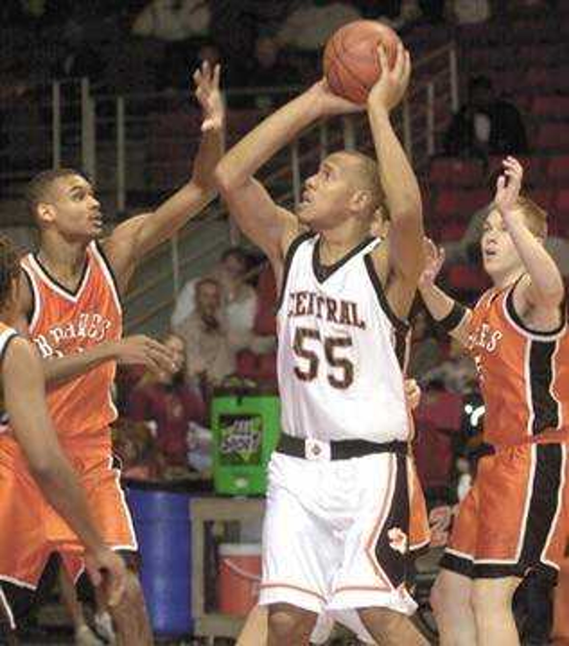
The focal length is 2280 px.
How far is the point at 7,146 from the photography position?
735 inches

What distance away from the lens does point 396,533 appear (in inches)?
293

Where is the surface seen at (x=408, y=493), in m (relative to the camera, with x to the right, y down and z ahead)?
(0.41, 0.56, 7.57)

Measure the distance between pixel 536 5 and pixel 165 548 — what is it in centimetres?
846

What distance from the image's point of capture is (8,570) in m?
8.20

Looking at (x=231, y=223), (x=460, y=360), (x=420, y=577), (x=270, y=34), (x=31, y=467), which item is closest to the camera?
(x=31, y=467)

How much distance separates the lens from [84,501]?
19.5 ft

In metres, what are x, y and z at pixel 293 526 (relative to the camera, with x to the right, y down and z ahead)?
(0.03, 0.66, 7.40)

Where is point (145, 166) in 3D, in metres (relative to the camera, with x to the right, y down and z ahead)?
(-1.09, -1.23, 17.97)

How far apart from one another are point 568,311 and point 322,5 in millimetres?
10746

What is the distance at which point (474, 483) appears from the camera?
8344mm

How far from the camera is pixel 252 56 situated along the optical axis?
1861 centimetres

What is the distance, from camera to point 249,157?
7.76 m

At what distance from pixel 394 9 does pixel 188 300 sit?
516 cm

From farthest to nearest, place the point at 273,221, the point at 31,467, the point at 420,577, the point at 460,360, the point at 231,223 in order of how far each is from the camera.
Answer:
the point at 231,223, the point at 460,360, the point at 420,577, the point at 273,221, the point at 31,467

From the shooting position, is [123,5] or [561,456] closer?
[561,456]

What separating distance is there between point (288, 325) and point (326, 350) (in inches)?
6.5

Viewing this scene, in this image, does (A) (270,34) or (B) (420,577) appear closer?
(B) (420,577)

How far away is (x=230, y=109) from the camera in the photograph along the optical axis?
18094mm

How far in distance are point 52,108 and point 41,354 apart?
412 inches

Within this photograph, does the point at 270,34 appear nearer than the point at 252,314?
No

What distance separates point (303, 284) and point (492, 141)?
29.0 ft

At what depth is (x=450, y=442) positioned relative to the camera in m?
12.3
